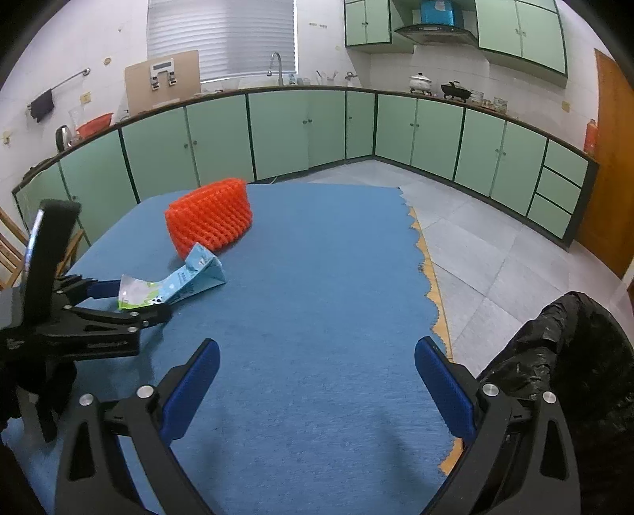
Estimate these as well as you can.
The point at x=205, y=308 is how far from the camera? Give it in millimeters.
203 mm
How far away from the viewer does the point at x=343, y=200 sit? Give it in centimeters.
35.8 cm
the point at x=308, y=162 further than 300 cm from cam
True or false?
false
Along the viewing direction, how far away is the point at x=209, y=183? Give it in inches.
58.6 in
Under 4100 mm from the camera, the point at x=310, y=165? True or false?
true
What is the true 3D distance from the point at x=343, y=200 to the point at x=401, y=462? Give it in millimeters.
336 mm
